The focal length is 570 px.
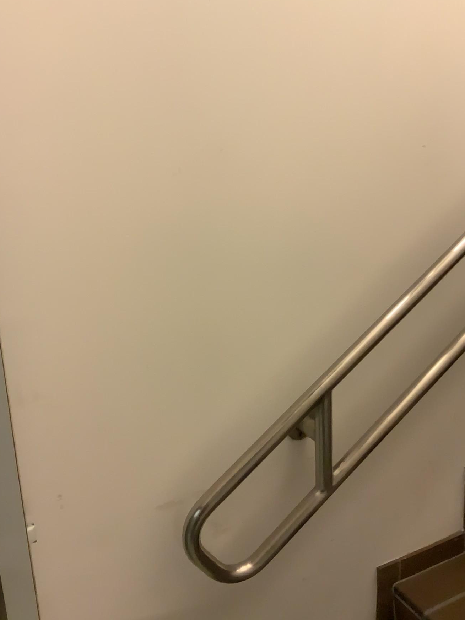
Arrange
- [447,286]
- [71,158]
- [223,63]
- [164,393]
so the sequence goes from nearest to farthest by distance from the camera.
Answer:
[71,158] < [223,63] < [164,393] < [447,286]

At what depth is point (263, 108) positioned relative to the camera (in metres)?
0.99

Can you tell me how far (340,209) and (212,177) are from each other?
28 centimetres

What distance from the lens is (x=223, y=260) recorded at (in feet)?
3.34

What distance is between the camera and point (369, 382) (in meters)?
1.23

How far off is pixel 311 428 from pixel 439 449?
1.43ft

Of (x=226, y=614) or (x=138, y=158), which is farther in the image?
(x=226, y=614)

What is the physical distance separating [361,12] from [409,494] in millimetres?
1046

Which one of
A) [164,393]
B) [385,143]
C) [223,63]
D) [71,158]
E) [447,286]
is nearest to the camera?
[71,158]

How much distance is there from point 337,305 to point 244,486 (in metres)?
0.41

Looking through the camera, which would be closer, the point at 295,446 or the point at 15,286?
the point at 15,286

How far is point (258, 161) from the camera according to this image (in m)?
1.01

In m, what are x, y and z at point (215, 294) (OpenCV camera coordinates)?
(-0.03, -0.03, 1.02)

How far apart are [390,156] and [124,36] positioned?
0.56m

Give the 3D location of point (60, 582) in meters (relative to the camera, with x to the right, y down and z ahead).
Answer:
(-0.30, 0.48, 1.01)

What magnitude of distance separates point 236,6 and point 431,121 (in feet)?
1.54

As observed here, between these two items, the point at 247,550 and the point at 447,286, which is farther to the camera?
the point at 447,286

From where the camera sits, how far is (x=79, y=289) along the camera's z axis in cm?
91

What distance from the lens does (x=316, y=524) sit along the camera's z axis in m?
1.24

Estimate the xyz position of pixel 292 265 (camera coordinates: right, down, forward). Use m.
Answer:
(0.11, -0.08, 1.08)

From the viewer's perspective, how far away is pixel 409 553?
139cm

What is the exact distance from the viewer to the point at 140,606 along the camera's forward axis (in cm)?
109

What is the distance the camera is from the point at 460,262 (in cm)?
126
